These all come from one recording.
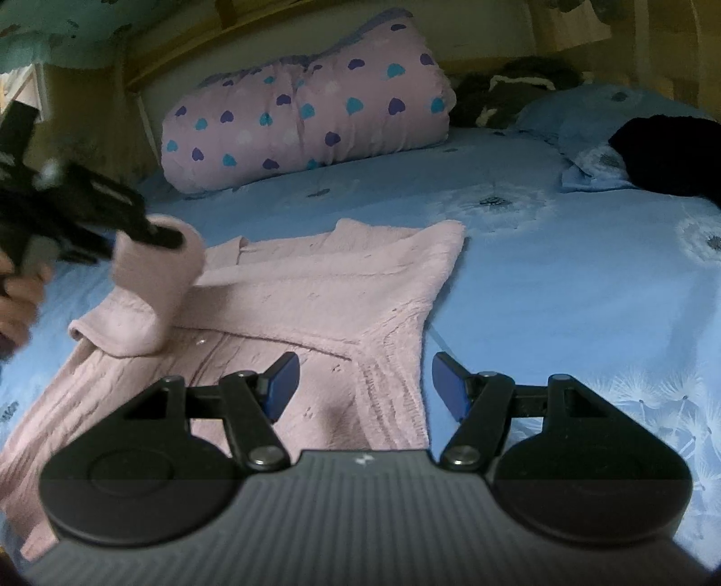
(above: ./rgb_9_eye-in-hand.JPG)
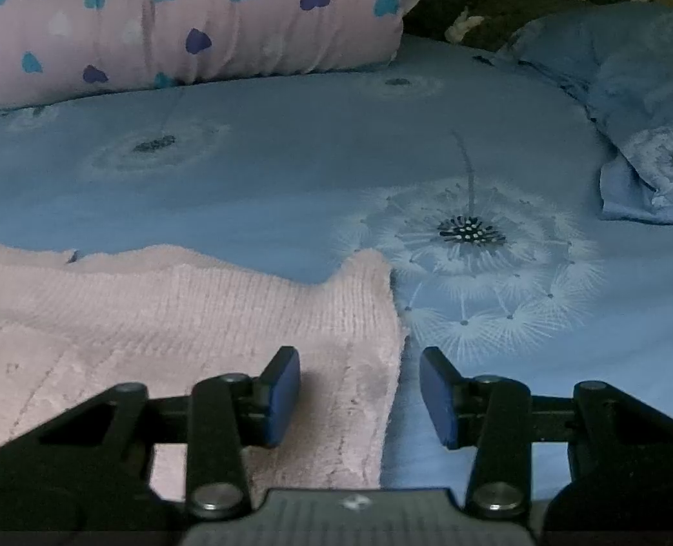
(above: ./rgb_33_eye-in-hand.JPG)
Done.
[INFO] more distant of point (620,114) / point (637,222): point (620,114)
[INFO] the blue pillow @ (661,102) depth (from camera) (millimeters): 406
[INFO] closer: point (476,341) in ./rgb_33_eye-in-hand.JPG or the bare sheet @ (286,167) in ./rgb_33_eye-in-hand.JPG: point (476,341) in ./rgb_33_eye-in-hand.JPG
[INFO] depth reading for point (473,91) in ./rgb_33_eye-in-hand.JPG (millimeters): 603
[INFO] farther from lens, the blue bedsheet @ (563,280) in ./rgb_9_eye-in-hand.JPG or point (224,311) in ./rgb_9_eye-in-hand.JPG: point (224,311) in ./rgb_9_eye-in-hand.JPG
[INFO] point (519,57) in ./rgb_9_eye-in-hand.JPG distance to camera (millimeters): 1072
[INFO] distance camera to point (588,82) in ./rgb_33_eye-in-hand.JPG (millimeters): 553
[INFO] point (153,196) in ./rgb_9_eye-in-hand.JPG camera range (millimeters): 1258
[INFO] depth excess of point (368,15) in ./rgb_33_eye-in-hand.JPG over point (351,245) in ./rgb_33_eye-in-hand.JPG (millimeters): 302
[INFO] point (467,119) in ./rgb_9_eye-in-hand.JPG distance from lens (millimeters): 1033
